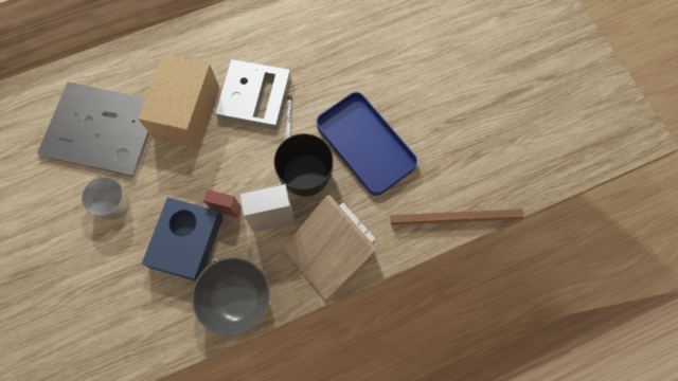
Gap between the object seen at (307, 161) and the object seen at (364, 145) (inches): 1 inch
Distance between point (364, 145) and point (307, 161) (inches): 5 inches
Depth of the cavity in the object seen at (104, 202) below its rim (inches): 2 inches
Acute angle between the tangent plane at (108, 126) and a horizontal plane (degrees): 0 deg
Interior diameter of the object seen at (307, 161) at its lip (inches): 4 inches
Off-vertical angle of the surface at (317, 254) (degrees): 46 deg
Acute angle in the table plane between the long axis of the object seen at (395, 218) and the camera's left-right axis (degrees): 3 deg
